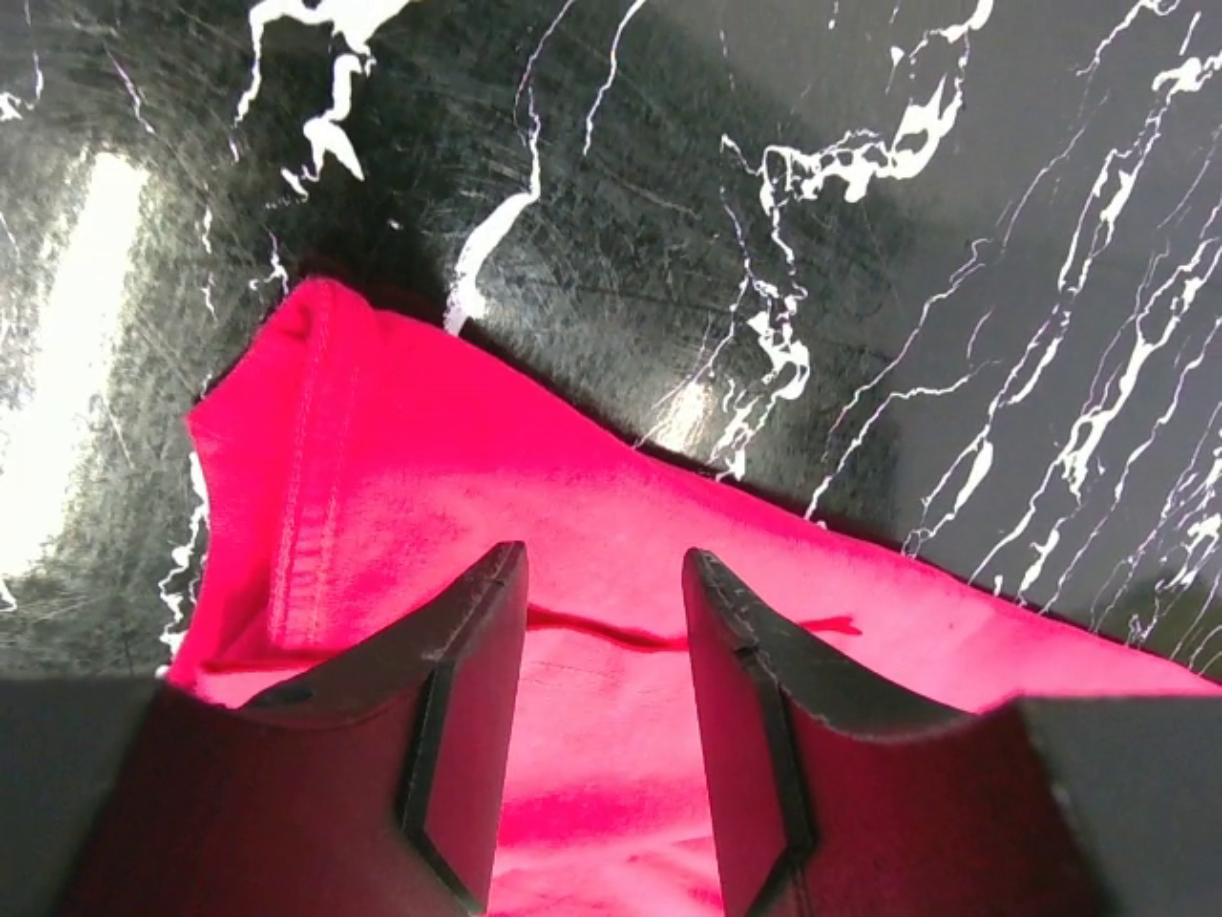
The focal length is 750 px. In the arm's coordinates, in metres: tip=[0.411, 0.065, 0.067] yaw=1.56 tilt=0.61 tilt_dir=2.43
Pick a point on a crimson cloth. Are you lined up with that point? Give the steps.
Crimson cloth: pixel (371, 447)
Going straight down, the gripper lands at: (548, 494)
Gap right in the picture ≈ -0.039 m
Gap up in the picture ≈ 0.018 m
Picture right, in the arm's axes = (cos(yaw), sin(yaw)) = (cos(1.56), sin(1.56)) = (0.011, 1.000)
Picture up, in the arm's axes = (-sin(yaw), cos(yaw)) = (-1.000, 0.011)
Move = gap right × picture right + gap up × picture up = -0.039 × (0.011, 1.000) + 0.018 × (-1.000, 0.011) = (-0.018, -0.039) m
Goal = tip + move = (0.411, 0.065) + (-0.018, -0.039) = (0.393, 0.026) m
Length of the move = √((-0.018)² + (-0.039)²) = 0.043 m
Lined up (within 0.02 m)? 0.043 ≥ 0.02, so no
